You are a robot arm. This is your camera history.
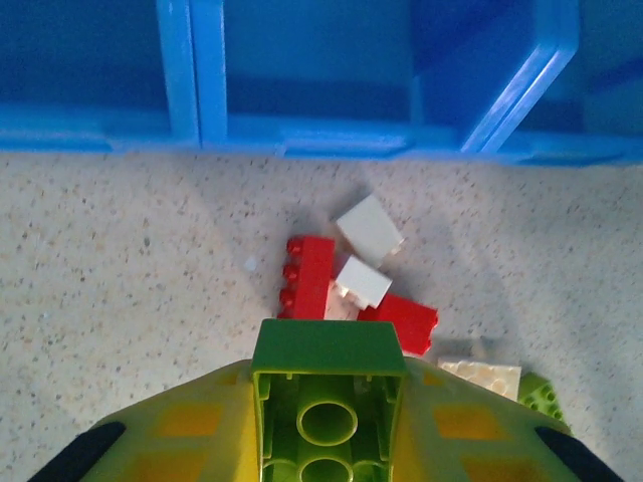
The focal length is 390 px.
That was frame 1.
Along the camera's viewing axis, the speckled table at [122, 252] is twenty-three centimetres out.
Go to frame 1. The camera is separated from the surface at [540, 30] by seventeen centimetres.
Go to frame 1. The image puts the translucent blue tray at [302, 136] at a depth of twenty centimetres.
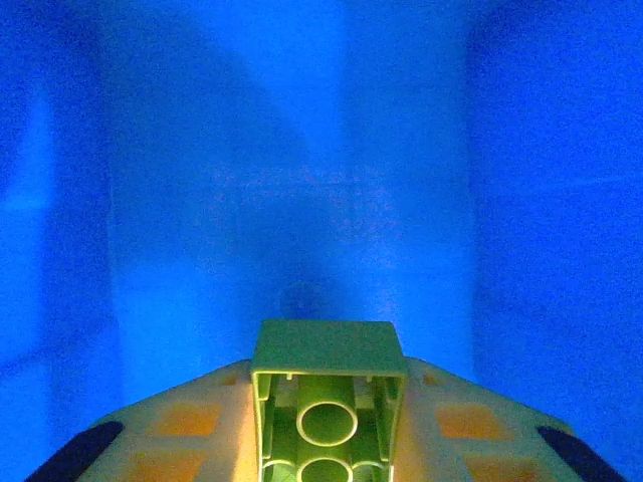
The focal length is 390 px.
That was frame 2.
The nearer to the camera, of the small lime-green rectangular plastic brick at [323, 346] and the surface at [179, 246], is the small lime-green rectangular plastic brick at [323, 346].
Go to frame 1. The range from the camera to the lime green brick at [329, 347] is eight centimetres.
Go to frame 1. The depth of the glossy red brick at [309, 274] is twenty-three centimetres.
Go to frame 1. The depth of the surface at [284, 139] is twenty centimetres.
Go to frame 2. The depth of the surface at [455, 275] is fourteen centimetres.
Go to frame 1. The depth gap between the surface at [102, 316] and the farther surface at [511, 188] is seven centimetres.
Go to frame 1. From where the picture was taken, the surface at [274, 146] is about twenty centimetres away.
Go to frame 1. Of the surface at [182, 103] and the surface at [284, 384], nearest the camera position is the surface at [284, 384].
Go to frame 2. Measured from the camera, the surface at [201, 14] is thirteen centimetres away.
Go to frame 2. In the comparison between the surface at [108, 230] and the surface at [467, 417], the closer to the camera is the surface at [467, 417].
